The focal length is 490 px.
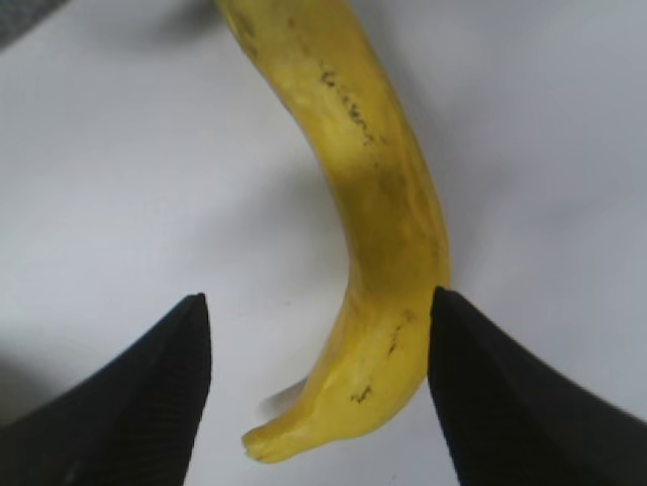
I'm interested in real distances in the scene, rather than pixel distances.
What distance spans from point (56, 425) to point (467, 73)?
0.174 m

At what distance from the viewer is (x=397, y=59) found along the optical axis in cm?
18.6

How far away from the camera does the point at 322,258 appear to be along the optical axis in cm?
19.3

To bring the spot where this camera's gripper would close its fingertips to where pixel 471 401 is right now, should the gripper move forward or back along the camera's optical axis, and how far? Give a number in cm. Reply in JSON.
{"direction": "back", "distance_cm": 2.5}

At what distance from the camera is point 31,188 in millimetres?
176

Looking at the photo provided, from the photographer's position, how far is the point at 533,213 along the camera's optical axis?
0.662ft

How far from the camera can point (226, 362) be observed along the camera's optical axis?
19.4 cm

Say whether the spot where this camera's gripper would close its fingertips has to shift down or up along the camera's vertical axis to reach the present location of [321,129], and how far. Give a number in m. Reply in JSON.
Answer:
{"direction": "up", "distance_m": 0.054}

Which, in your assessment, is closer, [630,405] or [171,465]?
[171,465]

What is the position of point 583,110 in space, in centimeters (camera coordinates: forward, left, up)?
(19.9, -10.2, 4.5)

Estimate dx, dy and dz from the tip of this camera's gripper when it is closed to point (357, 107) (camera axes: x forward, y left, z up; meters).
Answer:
(0.026, -0.010, 0.060)

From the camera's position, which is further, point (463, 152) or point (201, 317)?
point (463, 152)

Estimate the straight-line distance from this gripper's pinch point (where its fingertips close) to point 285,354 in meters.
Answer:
0.081

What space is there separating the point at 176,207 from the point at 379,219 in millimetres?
78

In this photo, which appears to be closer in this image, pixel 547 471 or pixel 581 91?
pixel 547 471

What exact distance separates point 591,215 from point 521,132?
0.153 ft

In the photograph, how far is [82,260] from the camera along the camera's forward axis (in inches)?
7.16

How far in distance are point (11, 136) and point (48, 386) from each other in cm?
9.2

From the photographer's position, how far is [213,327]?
19.1 cm

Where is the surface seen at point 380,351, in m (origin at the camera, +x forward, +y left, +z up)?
(0.162, -0.018, -0.041)

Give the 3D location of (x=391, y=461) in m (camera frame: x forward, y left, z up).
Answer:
(0.210, -0.028, -0.099)

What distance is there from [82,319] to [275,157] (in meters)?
0.093

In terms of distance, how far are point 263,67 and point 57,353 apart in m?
0.129

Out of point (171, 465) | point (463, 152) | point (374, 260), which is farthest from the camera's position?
point (463, 152)

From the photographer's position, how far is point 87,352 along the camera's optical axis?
0.612 ft

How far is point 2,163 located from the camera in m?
0.174

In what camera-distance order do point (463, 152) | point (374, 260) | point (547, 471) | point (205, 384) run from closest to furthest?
point (547, 471) < point (205, 384) < point (374, 260) < point (463, 152)
